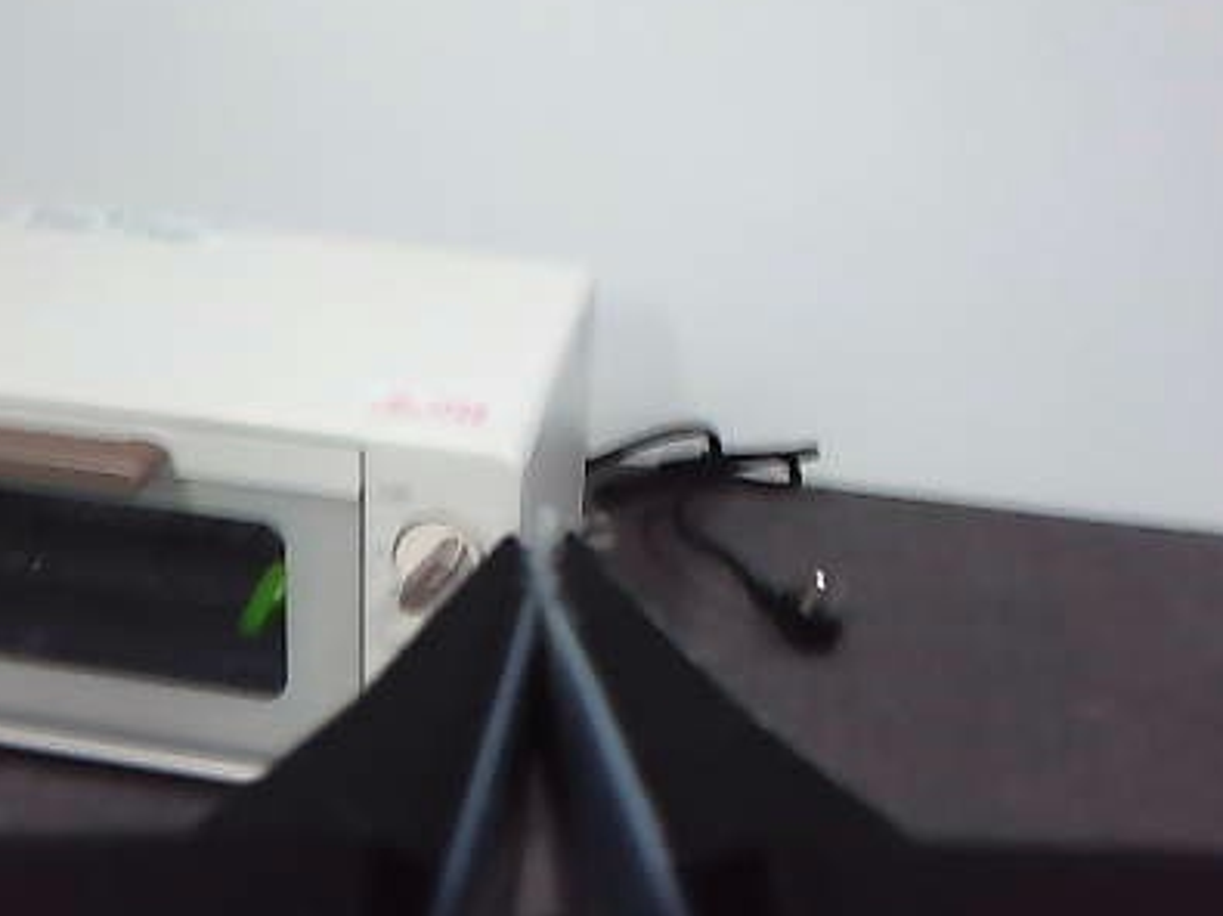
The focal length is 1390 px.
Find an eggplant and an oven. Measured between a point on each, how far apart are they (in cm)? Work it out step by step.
Eggplant: pixel (264, 601), depth ≈ 58.6 cm
Oven: pixel (150, 354), depth ≈ 60.4 cm
Gap across the image ≈ 11.6 cm
Depth gap = 60.4 − 58.6 = 1.8 cm
Straight-line distance = √(gap across the image² + depth gap²) = √(11.6² + 1.8²) = 11.7 cm
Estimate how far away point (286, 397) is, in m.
0.573
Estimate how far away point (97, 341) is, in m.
0.615
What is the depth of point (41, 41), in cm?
90.3
